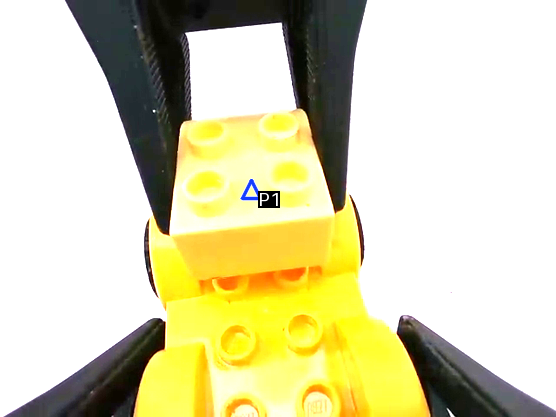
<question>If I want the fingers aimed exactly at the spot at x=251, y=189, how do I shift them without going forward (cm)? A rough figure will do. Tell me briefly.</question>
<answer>Correction is 1 cm to the left and 5 cm up.</answer>
